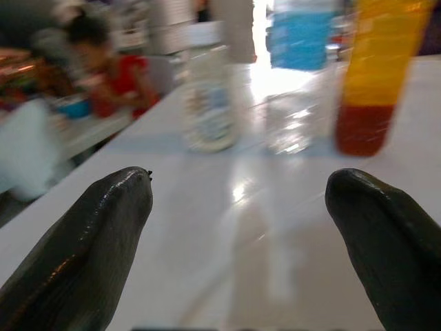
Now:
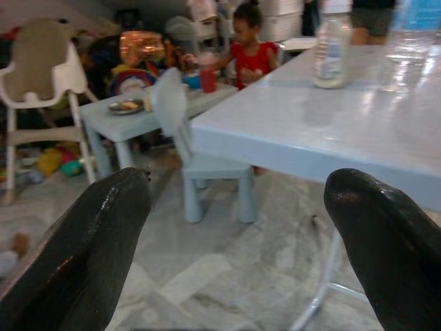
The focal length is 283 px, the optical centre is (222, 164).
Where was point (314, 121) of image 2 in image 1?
[195, 246]
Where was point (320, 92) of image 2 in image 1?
[207, 158]
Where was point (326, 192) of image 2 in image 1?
on the gripper
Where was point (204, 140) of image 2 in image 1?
out of view
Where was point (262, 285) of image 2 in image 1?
out of view
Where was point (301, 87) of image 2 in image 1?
[182, 147]
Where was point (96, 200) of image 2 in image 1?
on the gripper
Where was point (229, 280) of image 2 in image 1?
out of view
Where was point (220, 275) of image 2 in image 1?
out of view
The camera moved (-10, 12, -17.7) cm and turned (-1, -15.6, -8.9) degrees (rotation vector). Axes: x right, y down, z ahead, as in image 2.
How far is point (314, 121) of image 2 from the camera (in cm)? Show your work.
Same point in image 1: (195, 246)
Lens distortion: small
Corrected for the turn = (195, 246) rotated by (1, 15.6, 8.9) degrees = (260, 242)
Disparity in y = 242 - 121 = 121 px
Pixels from centre = 242 - 164 = 78 px
Depth = (focal length × move down - pixels from centre × move ahead) / disparity = (283 × 12 - 78 × (-17.7)) / 121 = (3396 - (-1380.6)) / 121 = 4776.6 / 121 = 39.5 cm
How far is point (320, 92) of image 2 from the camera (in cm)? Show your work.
Same point in image 1: (207, 158)
Lens distortion: small
Corrected for the turn = (207, 158) rotated by (1, 15.6, 8.9) degrees = (286, 157)
Disparity in y = 157 - 92 = 65 px
Pixels from centre = 157 - 164 = -7 px
Depth = (focal length × move down - pixels from centre × move ahead) / disparity = (283 × 12 - (-7) × (-17.7)) / 65 = (3396 - 123.9) / 65 = 3272.1 / 65 = 50.3 cm
